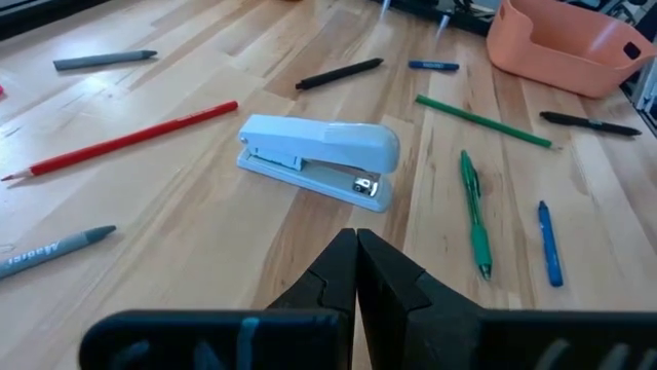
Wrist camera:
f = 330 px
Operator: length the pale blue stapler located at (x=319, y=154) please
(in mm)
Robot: about 115 mm
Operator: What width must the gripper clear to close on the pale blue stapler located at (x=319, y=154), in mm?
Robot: about 53 mm
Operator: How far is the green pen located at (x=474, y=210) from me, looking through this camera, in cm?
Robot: about 28 cm
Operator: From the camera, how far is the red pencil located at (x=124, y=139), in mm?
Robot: about 253 mm
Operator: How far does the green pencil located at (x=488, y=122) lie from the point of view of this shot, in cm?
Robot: about 38 cm
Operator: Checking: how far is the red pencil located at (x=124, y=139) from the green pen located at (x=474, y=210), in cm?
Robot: about 28 cm
